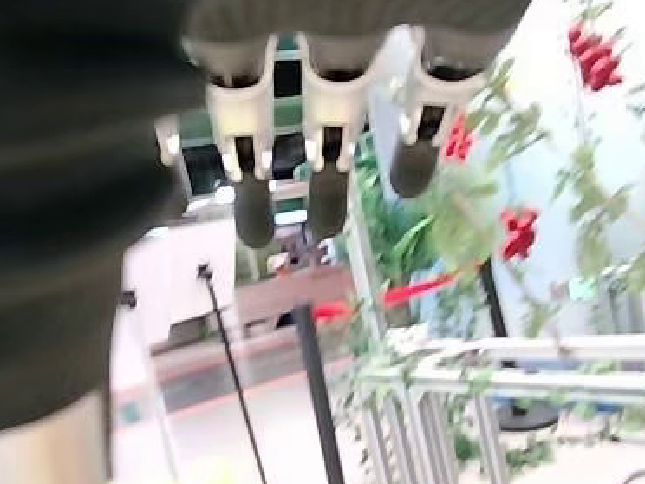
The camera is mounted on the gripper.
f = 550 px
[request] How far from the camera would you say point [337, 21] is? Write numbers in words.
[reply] Eighty-five millimetres
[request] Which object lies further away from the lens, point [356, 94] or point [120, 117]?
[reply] Point [356, 94]
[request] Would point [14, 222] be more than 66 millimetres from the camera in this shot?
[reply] Yes
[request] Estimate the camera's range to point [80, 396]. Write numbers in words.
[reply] One hundred seven millimetres
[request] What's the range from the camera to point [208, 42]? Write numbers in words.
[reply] Ninety-six millimetres
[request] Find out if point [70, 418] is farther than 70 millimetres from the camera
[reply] Yes
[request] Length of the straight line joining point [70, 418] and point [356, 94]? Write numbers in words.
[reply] One hundred four millimetres
